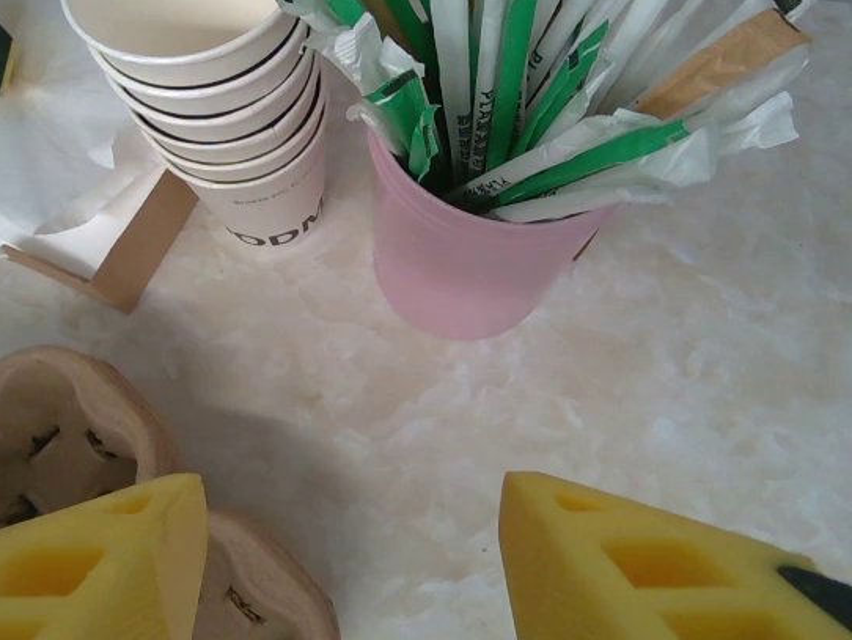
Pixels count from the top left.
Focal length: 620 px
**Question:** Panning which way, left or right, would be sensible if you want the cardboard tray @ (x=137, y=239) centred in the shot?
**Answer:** left

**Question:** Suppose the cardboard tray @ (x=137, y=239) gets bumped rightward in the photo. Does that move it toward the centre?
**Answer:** yes

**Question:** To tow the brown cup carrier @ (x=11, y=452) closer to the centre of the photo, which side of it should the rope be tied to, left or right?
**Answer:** right

